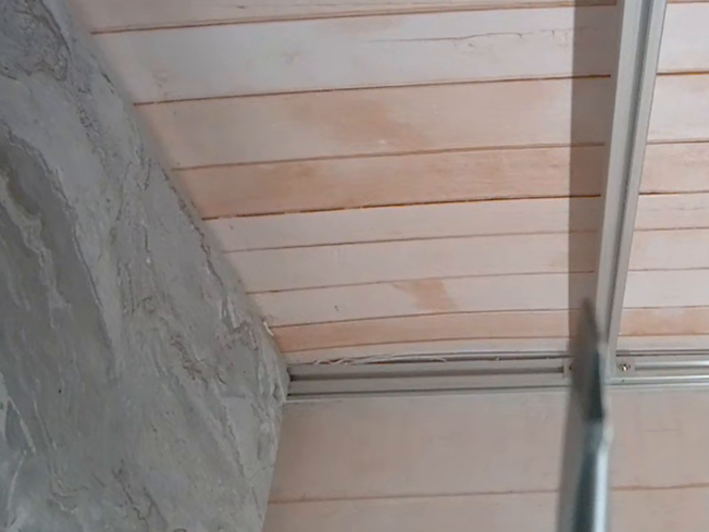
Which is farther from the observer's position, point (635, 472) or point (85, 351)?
point (635, 472)

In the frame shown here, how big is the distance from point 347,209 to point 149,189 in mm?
179

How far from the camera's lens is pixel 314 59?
593mm

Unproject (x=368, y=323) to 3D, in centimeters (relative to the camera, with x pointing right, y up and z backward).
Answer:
(2.3, -6.3, -88.7)

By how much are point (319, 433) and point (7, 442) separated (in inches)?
19.83

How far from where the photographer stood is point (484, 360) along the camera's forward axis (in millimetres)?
909

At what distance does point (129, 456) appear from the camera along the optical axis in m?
0.591

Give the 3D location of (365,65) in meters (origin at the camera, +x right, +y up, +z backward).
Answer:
(0.013, 0.146, -0.593)

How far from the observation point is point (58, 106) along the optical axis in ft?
1.714

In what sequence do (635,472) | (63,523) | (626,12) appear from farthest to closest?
(635,472), (63,523), (626,12)

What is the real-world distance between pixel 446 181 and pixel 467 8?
0.181m

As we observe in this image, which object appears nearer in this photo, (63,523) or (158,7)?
(63,523)

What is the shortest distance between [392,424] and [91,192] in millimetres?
486

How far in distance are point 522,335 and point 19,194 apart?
1.846 ft

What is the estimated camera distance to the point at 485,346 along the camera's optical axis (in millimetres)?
902

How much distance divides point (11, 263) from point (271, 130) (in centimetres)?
23.5

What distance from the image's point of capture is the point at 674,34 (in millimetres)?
524

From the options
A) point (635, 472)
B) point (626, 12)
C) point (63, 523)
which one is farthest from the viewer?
point (635, 472)

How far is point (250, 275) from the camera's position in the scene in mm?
823

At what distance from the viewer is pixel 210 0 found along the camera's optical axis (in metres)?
0.564

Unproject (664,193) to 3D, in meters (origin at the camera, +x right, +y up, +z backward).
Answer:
(0.294, 0.065, -0.653)

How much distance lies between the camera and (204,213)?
75.0 centimetres

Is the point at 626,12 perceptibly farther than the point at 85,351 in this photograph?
No
